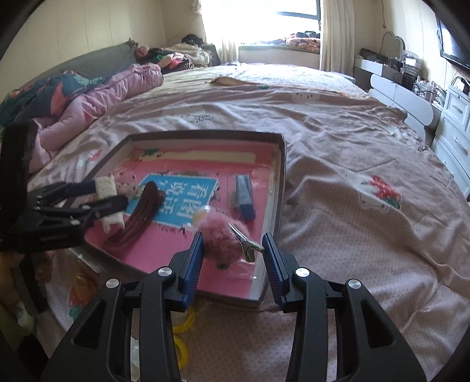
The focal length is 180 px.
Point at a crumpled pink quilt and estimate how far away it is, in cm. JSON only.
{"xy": [97, 100], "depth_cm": 64.6}
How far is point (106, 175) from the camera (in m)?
0.273
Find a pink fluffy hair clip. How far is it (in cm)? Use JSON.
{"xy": [219, 235], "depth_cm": 11.2}
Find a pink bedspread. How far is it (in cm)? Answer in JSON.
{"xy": [352, 164], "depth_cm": 23.2}
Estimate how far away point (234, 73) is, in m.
0.916
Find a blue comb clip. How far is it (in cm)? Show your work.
Position in the image: (245, 197)
Endpoints: (241, 174), (247, 221)
Apparent size = sqrt((247 - 241)^2 + (221 - 174)^2) = 47 px
Real size ≈ 5.0 cm
Depth = focal length * real size / apparent size = 180 * 5.0 / 47 = 19.1 cm
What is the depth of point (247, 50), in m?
2.048
